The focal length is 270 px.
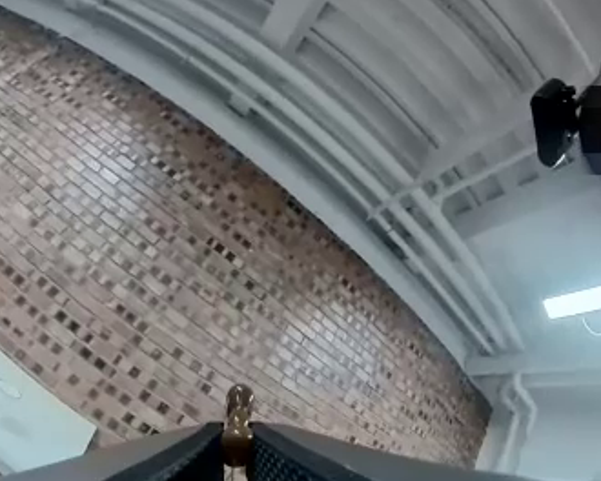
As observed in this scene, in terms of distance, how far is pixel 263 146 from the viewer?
179.8cm

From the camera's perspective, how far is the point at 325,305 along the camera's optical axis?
1.62 m

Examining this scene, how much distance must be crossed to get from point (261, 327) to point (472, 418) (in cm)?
243.8

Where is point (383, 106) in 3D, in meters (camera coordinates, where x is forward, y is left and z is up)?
(1.768, -0.544, 0.853)

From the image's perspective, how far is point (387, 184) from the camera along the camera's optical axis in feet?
5.53

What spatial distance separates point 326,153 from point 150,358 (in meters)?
1.46

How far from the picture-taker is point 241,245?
4.740 feet

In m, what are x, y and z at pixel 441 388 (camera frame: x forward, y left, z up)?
(2.037, -1.224, -1.148)

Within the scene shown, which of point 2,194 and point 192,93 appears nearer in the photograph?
point 2,194

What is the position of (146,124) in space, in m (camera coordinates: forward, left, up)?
(1.400, 0.835, 0.705)

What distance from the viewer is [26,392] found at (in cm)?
55.0

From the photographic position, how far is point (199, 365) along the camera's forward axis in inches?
42.98

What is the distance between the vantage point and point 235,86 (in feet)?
4.99

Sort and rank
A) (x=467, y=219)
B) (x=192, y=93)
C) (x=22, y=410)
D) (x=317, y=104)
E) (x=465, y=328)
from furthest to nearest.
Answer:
(x=465, y=328) > (x=467, y=219) > (x=192, y=93) > (x=317, y=104) > (x=22, y=410)

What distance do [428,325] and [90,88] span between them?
9.475 ft

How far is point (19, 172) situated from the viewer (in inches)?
35.98

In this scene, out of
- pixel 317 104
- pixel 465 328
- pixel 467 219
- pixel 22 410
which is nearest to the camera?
pixel 22 410

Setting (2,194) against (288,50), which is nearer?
(2,194)

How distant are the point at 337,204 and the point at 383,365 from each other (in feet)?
3.68

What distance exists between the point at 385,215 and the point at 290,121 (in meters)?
0.81

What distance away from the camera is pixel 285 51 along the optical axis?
1.51 meters

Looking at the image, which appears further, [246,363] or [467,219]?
[467,219]

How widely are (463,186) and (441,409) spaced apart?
5.569 ft
